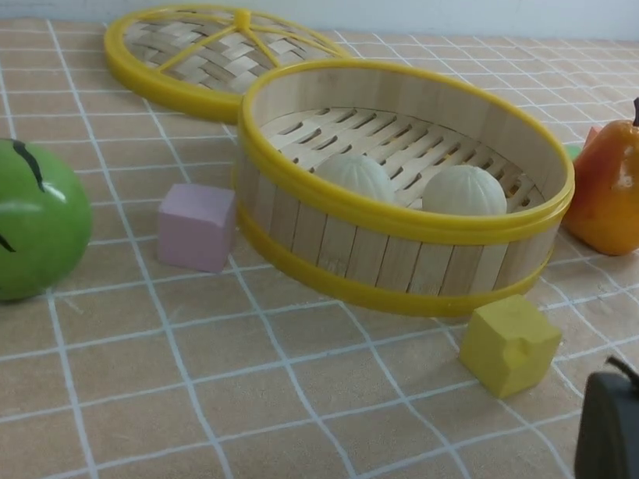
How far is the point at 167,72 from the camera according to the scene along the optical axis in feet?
1.874

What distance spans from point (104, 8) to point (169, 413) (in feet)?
1.634

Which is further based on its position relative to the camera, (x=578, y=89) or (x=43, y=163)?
(x=578, y=89)

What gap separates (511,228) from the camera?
37.4 cm

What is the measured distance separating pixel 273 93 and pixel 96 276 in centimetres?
17.9

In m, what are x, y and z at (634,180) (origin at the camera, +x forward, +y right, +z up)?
(0.445, 0.205, 0.038)

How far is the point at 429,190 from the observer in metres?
0.413

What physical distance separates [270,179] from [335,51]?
12.87 inches

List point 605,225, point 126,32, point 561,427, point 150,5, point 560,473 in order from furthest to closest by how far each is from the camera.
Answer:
1. point 150,5
2. point 126,32
3. point 605,225
4. point 561,427
5. point 560,473

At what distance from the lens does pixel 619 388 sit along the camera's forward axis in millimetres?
103

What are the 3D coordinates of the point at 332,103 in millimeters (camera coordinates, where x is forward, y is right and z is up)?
(542, 10, 105)

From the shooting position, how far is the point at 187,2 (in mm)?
715

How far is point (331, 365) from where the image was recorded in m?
0.351

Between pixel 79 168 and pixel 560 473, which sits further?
pixel 79 168

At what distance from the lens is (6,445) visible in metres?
0.287

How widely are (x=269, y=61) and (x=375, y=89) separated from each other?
10.7 centimetres

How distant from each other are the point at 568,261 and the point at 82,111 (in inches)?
14.27

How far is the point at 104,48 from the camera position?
2.082ft

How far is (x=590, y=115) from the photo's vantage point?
2.324 ft

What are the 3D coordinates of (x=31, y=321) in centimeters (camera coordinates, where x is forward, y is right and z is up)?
(34.7, -13.6, -3.9)

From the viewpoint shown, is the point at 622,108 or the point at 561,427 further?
the point at 622,108

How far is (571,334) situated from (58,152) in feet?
1.128

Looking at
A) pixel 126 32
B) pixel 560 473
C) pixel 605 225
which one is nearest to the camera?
pixel 560 473
